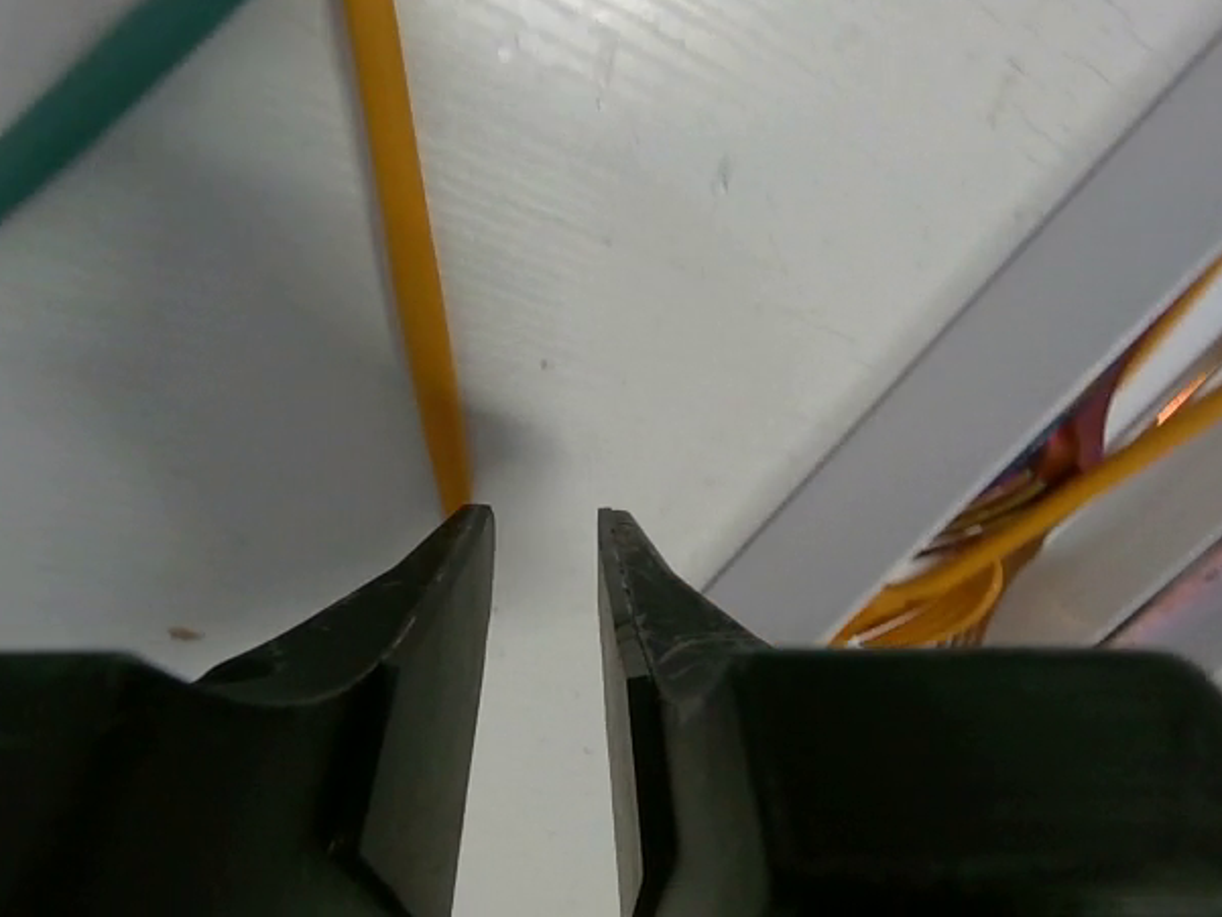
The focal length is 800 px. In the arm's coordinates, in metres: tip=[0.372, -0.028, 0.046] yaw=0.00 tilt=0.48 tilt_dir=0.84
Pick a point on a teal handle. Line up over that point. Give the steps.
Teal handle: pixel (100, 84)
Going straight down, the gripper lands at: (500, 441)
Gap right in the picture ≈ -0.059 m
Gap up in the picture ≈ 0.075 m
Picture right, in the arm's axes = (cos(yaw), sin(yaw)) = (cos(0.00), sin(0.00)) = (1.000, 0.000)
Picture up, in the arm's axes = (-sin(yaw), cos(yaw)) = (0.000, 1.000)
Move = gap right × picture right + gap up × picture up = -0.059 × (1.000, 0.000) + 0.075 × (0.000, 1.000) = (-0.059, 0.075) m
New position = tip + move = (0.372, -0.028) + (-0.059, 0.075) = (0.313, 0.047) m
Length of the move = √((-0.059)² + 0.075²) = 0.095 m
Already lined up (within 0.02 m)? 0.095 ≥ 0.02, so no
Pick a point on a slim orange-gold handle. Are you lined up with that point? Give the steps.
Slim orange-gold handle: pixel (409, 247)
Going straight down, the gripper lands at: (500, 441)
Gap right in the picture ≈ -0.016 m
Gap up in the picture ≈ 0.046 m
Picture right, in the arm's axes = (cos(yaw), sin(yaw)) = (cos(0.00), sin(0.00)) = (1.000, 0.000)
Picture up, in the arm's axes = (-sin(yaw), cos(yaw)) = (0.000, 1.000)
Move = gap right × picture right + gap up × picture up = -0.016 × (1.000, 0.000) + 0.046 × (0.000, 1.000) = (-0.016, 0.046) m
New position = tip + move = (0.372, -0.028) + (-0.016, 0.046) = (0.356, 0.018) m
Length of the move = √((-0.016)² + 0.046²) = 0.049 m
Lined up (within 0.02 m)? 0.049 ≥ 0.02, so no
